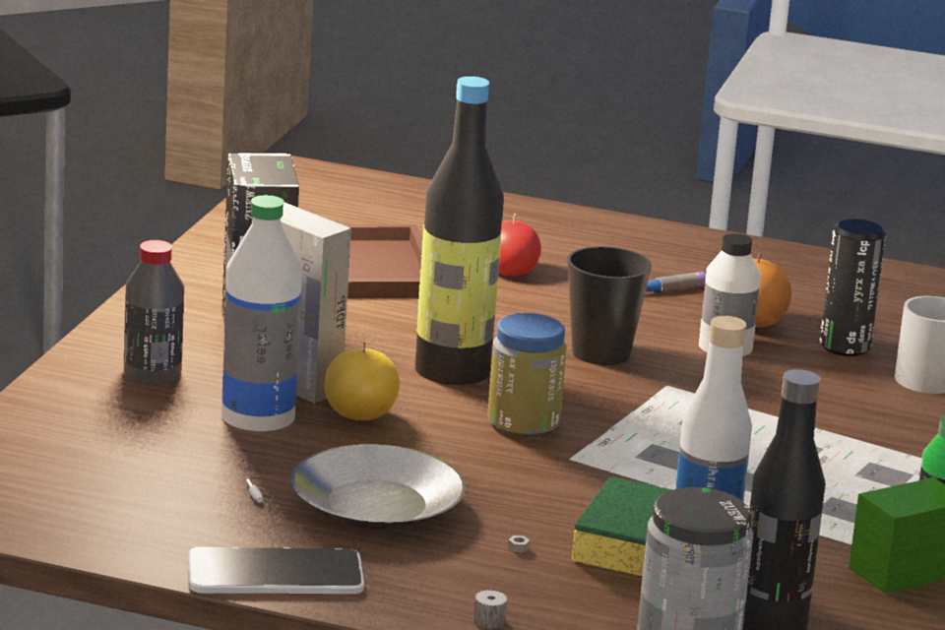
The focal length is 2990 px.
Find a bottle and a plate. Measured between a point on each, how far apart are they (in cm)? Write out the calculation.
Bottle: pixel (154, 318), depth ≈ 286.1 cm
Plate: pixel (378, 484), depth ≈ 271.2 cm
Offset across the image ≈ 26.6 cm
Depth offset = 286.1 - 271.2 = 14.9 cm
Straight-line distance = √(offset across the image² + depth offset²) = √(26.6² + 14.9²) = 30.5 cm
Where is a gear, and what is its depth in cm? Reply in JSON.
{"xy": [490, 609], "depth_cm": 248.0}
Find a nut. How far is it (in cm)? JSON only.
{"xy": [519, 543], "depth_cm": 261.4}
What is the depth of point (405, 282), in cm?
312.4
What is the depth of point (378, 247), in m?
3.250
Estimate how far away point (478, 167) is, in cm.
286.7
